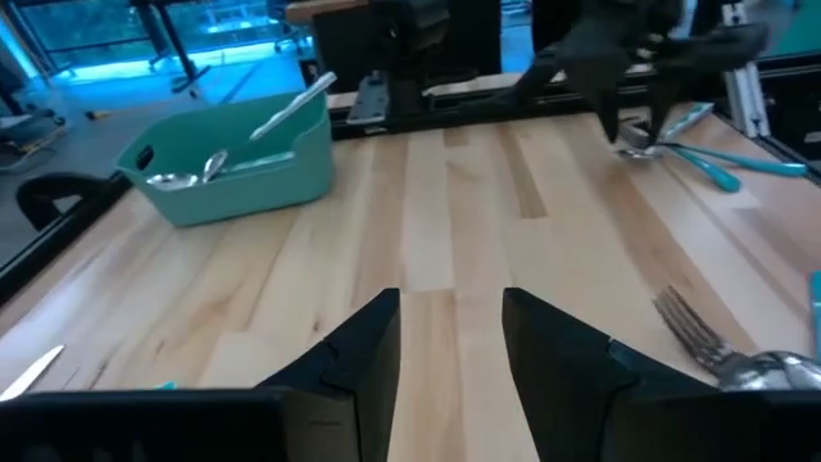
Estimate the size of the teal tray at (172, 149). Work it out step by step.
Actual size: about 19.4 cm
Edge pixels: (130, 180), (331, 140)
Size in the image = sqrt((331 - 130)^2 + (180 - 140)^2) = 205 px
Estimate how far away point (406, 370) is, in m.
0.26
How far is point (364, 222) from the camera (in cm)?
39.5
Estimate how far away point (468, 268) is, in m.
0.33
